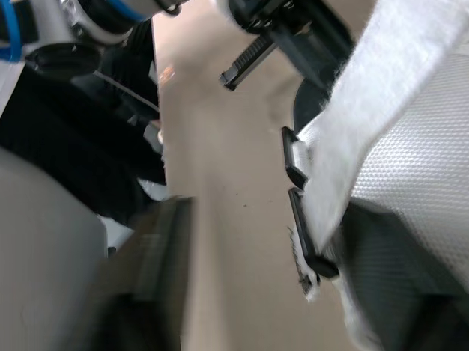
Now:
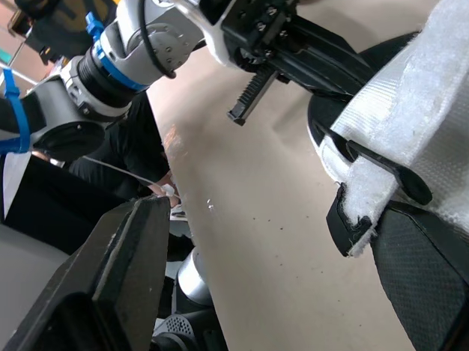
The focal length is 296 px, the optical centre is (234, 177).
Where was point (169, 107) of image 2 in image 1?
[171, 41]
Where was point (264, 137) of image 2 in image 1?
[253, 104]
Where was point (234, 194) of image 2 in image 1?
[212, 155]
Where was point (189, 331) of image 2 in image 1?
hidden
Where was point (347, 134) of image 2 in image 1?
[311, 147]
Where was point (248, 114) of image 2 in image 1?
[240, 80]
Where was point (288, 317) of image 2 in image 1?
[230, 283]
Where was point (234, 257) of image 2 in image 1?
[198, 217]
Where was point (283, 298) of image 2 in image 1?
[230, 266]
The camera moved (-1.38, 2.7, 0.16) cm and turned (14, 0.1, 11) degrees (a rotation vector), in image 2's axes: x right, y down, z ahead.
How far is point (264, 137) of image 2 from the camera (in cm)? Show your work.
Match in image 1: (253, 104)
Lens distortion: small
Corrected for the turn = (253, 104) rotated by (-14, -0.1, -11) degrees = (245, 175)
Parallax in y = 175 - 137 = 38 px
Pixels from centre = 175 - 177 = -2 px
Depth = (focal length * move down - pixels from centre * move ahead) / parallax = (296 * 2.7 - (-2) * 0.16) / 38 = (799.2 - (-0.32)) / 38 = 799.52 / 38 = 21.0 cm
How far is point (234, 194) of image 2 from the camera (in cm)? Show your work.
Match in image 1: (212, 155)
Lens distortion: small
Corrected for the turn = (212, 155) rotated by (-14, -0.1, -11) degrees = (214, 232)
Parallax in y = 232 - 194 = 38 px
Pixels from centre = 232 - 177 = 55 px
Depth = (focal length * move down - pixels from centre * move ahead) / parallax = (296 * 2.7 - 55 * 0.16) / 38 = (799.2 - 8.8) / 38 = 790.4 / 38 = 20.8 cm
